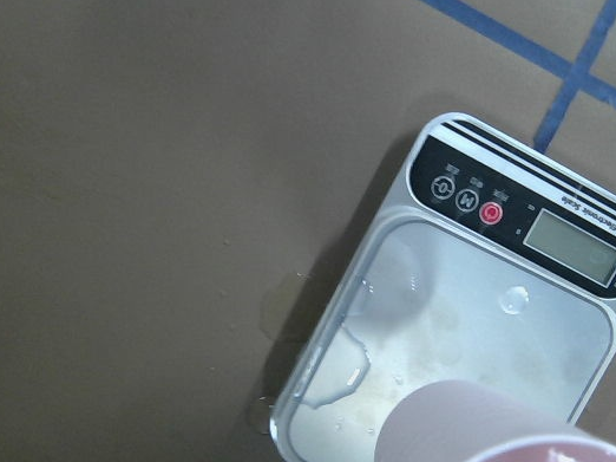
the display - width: 21 mm
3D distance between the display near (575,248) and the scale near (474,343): 75 mm
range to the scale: 283 mm
